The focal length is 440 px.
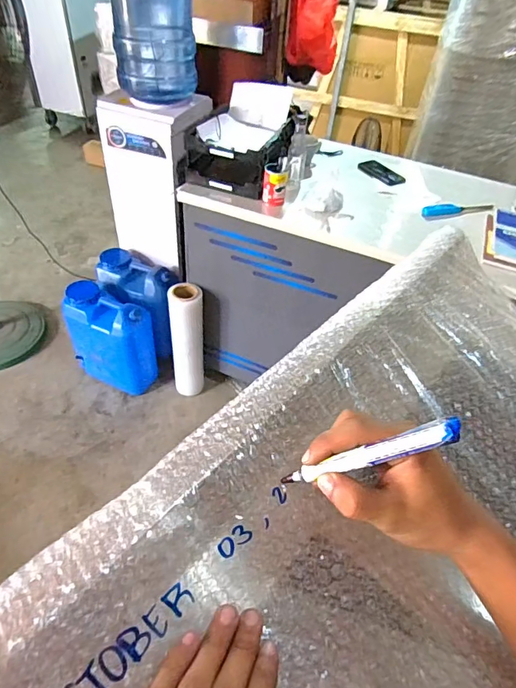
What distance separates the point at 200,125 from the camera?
4.195 ft

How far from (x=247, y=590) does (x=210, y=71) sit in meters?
2.028

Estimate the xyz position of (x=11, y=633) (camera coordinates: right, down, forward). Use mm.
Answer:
(-135, 158, 240)

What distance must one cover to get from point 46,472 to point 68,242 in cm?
142.1

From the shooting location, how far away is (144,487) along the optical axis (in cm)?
30.8

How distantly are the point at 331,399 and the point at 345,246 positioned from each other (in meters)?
0.895

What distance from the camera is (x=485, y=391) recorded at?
44.9cm

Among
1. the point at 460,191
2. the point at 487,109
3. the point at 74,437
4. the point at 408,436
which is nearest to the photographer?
the point at 408,436

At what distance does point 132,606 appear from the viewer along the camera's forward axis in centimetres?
26.7

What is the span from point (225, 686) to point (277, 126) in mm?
1409

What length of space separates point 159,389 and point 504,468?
158.0cm

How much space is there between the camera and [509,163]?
2352 mm

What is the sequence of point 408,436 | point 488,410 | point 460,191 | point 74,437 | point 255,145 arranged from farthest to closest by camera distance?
1. point 74,437
2. point 460,191
3. point 255,145
4. point 488,410
5. point 408,436

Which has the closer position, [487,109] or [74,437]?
[74,437]

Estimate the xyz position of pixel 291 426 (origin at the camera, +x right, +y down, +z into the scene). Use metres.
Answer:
(0.028, 0.069, 0.369)

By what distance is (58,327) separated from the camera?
2.020 m

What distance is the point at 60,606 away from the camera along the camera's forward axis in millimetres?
253

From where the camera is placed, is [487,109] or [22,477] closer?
[22,477]

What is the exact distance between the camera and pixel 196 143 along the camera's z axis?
48.36 inches

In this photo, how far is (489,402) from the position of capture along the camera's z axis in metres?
0.445

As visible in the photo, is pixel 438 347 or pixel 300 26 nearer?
pixel 438 347

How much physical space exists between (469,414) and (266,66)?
1724 mm

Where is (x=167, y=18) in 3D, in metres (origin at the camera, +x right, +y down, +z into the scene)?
(-0.237, -0.852, 1.149)
